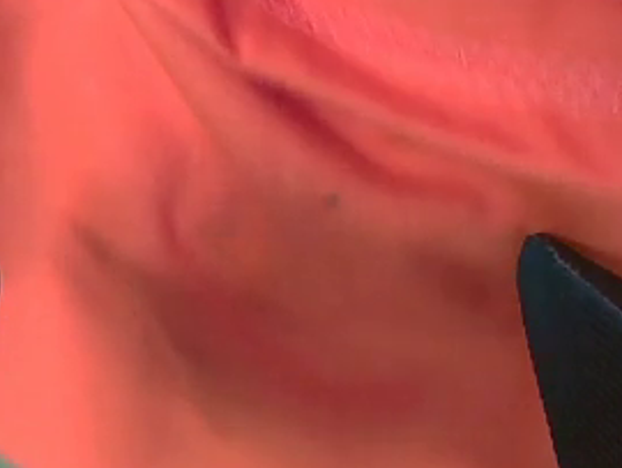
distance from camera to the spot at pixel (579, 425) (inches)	4.8
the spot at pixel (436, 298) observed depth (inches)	6.2
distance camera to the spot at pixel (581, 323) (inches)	4.7
